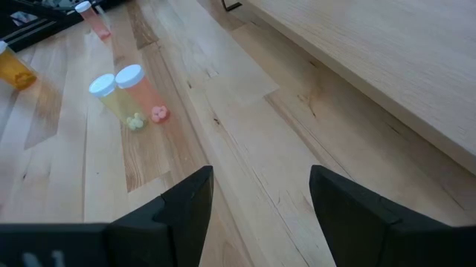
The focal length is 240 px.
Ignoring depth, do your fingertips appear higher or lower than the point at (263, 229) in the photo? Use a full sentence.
In the photo, the fingertips appear higher than the point at (263, 229).
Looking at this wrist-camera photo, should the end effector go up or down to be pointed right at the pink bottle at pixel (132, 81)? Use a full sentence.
To face the pink bottle at pixel (132, 81) head-on, the arm should shift in its camera frame up.
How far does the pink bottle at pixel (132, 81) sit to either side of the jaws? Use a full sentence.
The arm's lateral step to align the jaws with the pink bottle at pixel (132, 81) is 11.0 centimeters to the left.
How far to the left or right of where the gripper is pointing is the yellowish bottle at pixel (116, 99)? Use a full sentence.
For the fingers to line up with the yellowish bottle at pixel (116, 99), the hand should shift 13.5 centimeters to the left.
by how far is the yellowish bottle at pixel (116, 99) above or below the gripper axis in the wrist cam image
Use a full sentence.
In the wrist view, the vertical jog that puts the tool tip in line with the yellowish bottle at pixel (116, 99) is 0.4 centimeters up.
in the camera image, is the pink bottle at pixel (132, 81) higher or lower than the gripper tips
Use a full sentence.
In the camera image, the pink bottle at pixel (132, 81) appears higher than the gripper tips.
